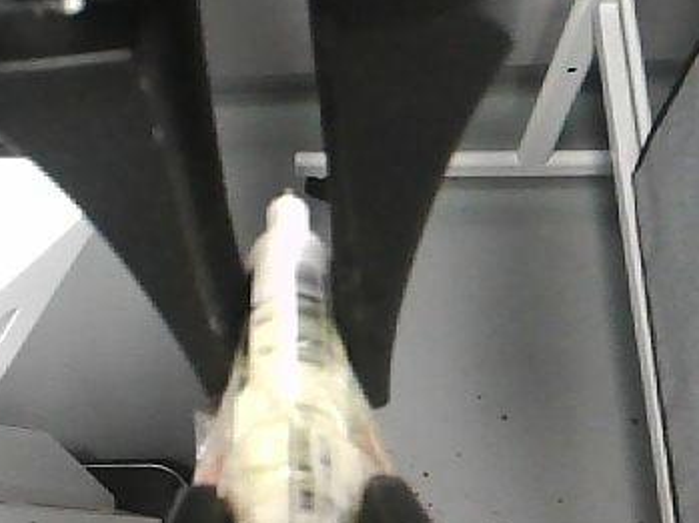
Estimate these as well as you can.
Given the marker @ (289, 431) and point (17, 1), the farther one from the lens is the marker @ (289, 431).
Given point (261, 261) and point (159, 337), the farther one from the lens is point (159, 337).
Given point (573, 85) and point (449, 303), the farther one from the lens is point (449, 303).
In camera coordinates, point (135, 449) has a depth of 117 cm.
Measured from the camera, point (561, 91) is 108 cm away.
